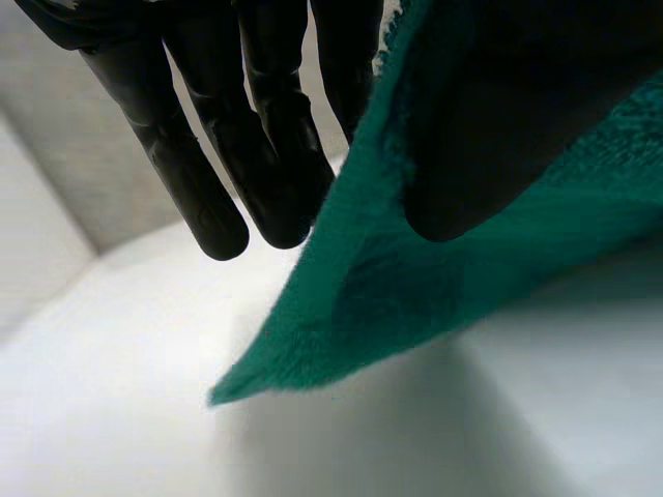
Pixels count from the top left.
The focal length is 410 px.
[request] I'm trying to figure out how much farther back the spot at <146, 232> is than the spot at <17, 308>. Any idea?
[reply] 19cm
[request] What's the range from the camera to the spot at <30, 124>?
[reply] 53cm
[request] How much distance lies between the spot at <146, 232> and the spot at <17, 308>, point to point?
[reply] 21cm
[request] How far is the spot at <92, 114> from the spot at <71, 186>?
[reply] 11cm
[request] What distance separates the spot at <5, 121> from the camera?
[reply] 52cm
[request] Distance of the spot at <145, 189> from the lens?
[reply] 59cm
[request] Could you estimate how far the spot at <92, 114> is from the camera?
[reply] 54cm
